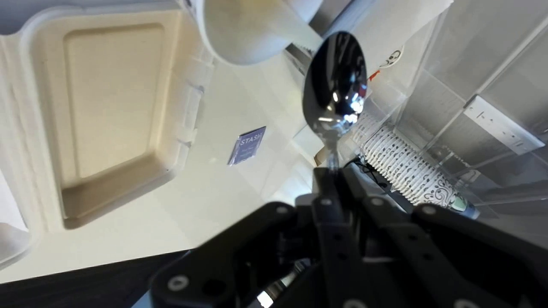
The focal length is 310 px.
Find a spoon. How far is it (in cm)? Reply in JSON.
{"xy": [335, 79], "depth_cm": 15.6}
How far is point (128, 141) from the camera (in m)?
0.33
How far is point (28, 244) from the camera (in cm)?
28.2
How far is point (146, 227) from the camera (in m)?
0.50
